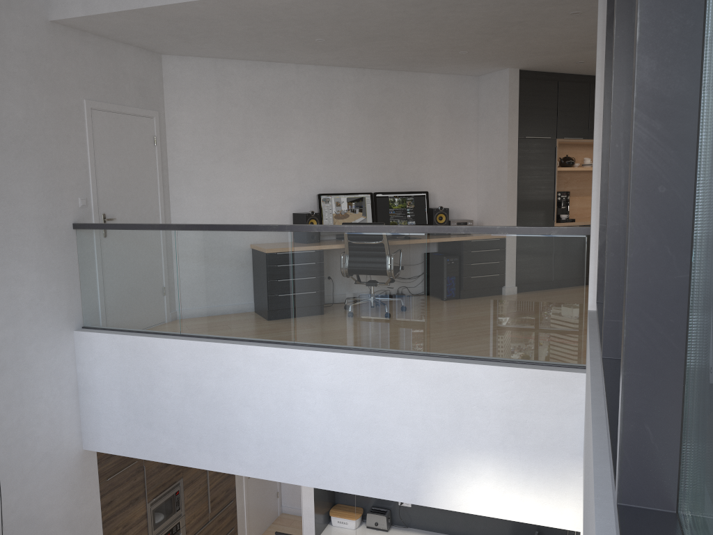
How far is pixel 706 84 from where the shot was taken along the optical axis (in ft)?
3.91

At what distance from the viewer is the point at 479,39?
18.9 feet

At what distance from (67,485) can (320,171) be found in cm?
400

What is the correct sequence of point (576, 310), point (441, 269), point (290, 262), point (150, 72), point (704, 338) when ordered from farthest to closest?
point (150, 72), point (290, 262), point (441, 269), point (576, 310), point (704, 338)

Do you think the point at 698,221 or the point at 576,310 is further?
the point at 576,310

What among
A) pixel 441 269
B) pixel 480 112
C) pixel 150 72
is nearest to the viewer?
pixel 441 269

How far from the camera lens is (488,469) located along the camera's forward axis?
412 centimetres

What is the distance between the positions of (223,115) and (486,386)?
13.4 ft

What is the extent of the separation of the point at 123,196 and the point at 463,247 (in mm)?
3341

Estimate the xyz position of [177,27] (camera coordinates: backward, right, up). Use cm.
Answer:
(-514, -149, 200)

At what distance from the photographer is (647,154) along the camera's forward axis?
1.28 metres

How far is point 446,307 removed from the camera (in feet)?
13.7

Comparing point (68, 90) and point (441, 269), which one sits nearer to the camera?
point (441, 269)

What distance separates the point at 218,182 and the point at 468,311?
138 inches

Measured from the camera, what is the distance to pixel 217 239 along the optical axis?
186 inches

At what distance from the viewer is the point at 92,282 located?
205 inches

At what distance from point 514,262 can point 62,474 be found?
13.3 feet

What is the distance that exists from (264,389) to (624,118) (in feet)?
10.5

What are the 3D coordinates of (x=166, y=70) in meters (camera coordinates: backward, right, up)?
(-6.21, -1.91, 1.98)

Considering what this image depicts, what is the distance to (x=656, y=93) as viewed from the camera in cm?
126

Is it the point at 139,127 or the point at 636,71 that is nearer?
the point at 636,71

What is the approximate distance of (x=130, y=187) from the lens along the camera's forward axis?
19.0ft

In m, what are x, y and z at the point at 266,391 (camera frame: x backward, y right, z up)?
(-4.63, -0.68, -0.93)
